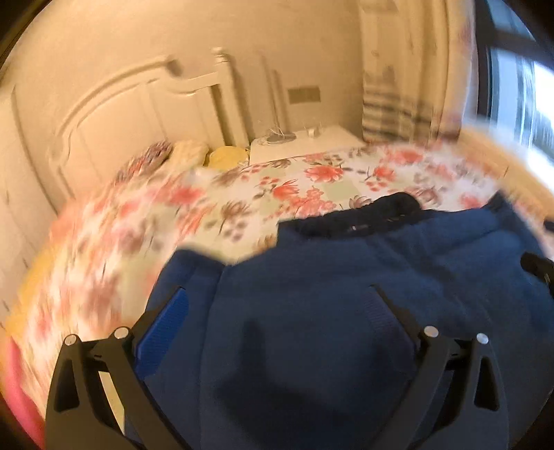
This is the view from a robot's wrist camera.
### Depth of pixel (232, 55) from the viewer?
32.5 inches.

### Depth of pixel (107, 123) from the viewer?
34.9 inches.

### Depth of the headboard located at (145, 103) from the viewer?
34.8 inches.

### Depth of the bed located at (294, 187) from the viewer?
15.5 inches.

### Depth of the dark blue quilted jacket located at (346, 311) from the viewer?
5.9 inches.

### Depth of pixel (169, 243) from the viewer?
13.1 inches.

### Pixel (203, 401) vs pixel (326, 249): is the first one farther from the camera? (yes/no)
No.

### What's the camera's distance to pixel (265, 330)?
6.0 inches.

